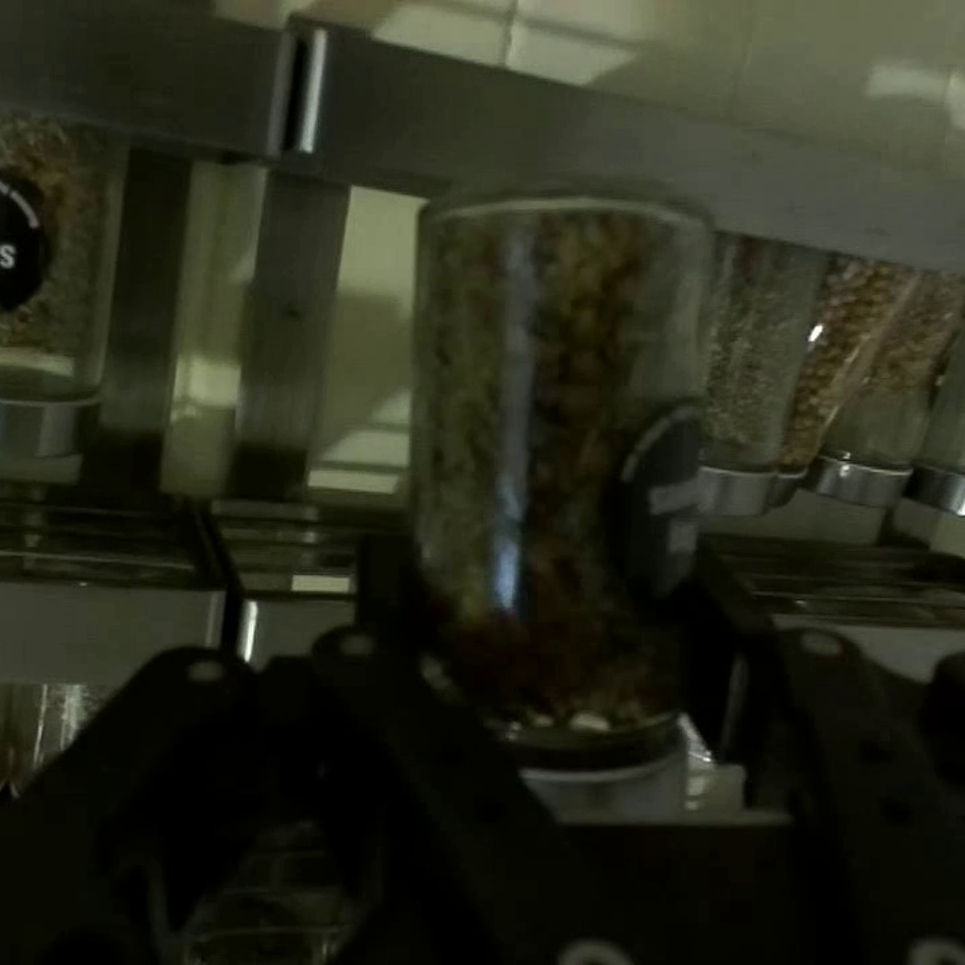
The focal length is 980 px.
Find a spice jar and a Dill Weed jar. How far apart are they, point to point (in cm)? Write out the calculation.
Spice jar: at (26, 172), depth ≈ 21.0 cm
Dill Weed jar: at (562, 276), depth ≈ 13.4 cm
Gap across the image ≈ 10.5 cm
Depth gap = 21.0 − 13.4 = 7.6 cm
Distance = √(gap across the image² + depth gap²) = √(10.5² + 7.6²) = 13.0 cm
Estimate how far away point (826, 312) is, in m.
0.293
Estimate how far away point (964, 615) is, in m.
0.346
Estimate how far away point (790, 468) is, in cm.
31.8
